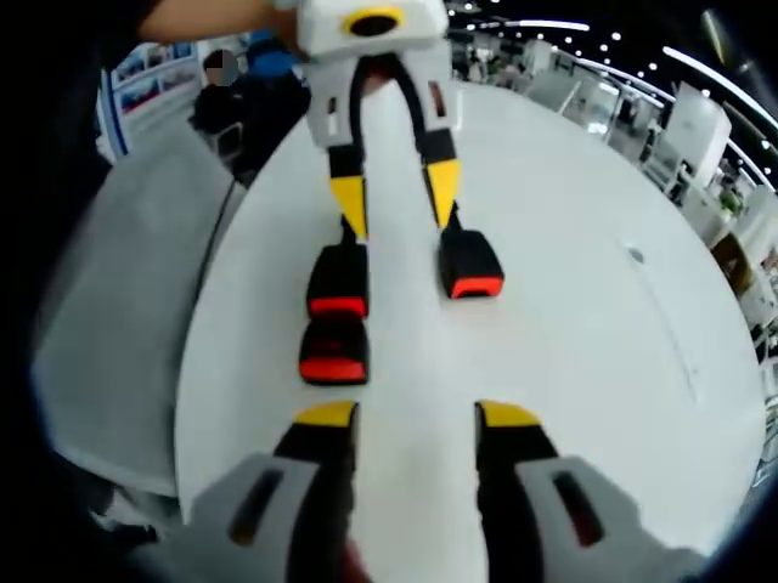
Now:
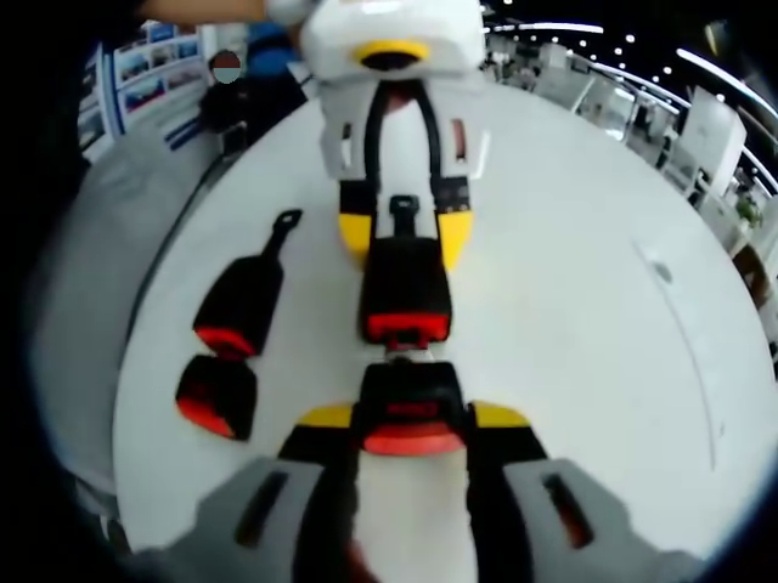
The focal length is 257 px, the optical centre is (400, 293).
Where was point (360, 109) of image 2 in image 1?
moved
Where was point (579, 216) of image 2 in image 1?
[571, 214]
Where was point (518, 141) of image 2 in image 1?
[517, 149]
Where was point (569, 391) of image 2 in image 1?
[576, 333]
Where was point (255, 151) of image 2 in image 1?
[283, 152]
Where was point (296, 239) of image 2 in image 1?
hidden
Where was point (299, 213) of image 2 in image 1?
hidden
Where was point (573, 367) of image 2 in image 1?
[576, 318]
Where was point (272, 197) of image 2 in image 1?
[326, 196]
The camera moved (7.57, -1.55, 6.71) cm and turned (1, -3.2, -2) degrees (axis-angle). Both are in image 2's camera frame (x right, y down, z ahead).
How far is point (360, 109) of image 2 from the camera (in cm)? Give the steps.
In image 1: it moved, so can't triangulate
Depth ~ 11.3 cm
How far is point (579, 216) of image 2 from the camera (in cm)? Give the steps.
In image 1: (571, 214)
Lens distortion: too large to triangulate
Depth ~ 25.6 cm
